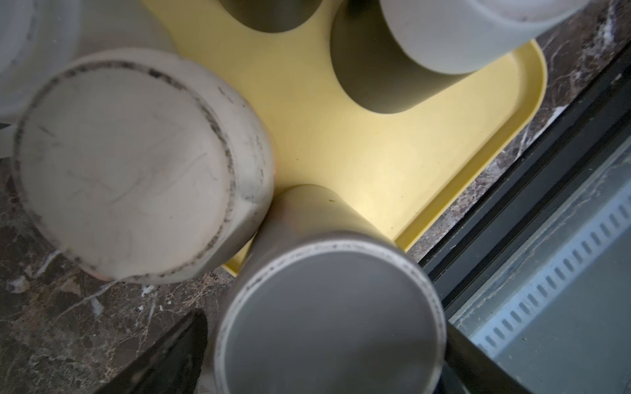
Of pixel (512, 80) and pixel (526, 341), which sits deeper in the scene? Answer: Pixel (526, 341)
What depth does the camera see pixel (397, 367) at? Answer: Approximately 3 in
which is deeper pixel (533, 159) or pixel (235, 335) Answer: Pixel (533, 159)
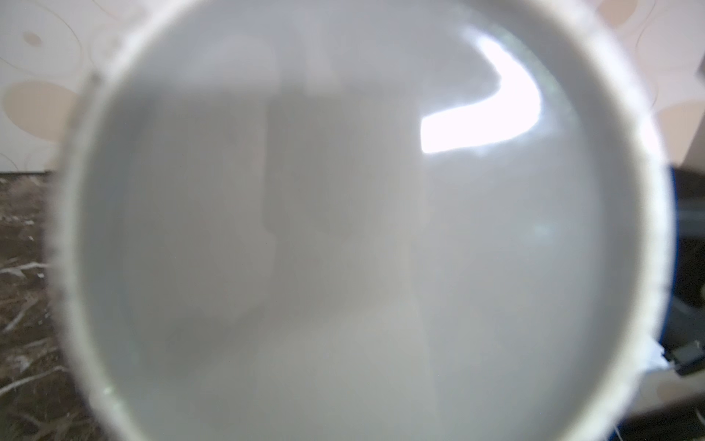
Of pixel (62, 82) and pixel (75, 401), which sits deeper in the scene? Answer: Pixel (62, 82)
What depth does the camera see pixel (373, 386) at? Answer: Approximately 8 in
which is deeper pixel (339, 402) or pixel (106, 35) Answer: Pixel (106, 35)
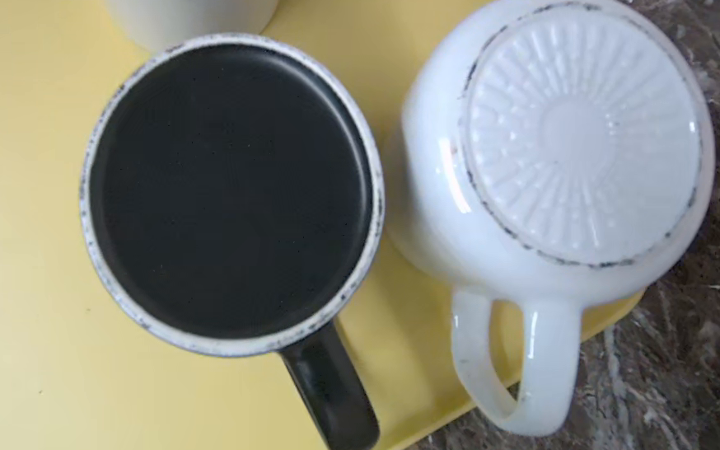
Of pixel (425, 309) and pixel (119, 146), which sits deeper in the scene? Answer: Pixel (425, 309)
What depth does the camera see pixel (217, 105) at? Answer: Approximately 6 in
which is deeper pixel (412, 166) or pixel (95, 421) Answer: Pixel (95, 421)
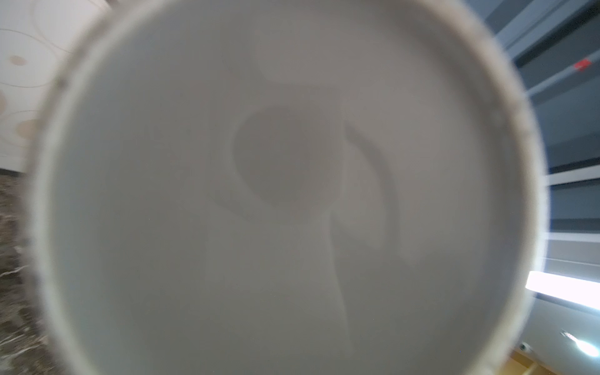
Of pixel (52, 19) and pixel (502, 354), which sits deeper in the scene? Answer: Pixel (52, 19)
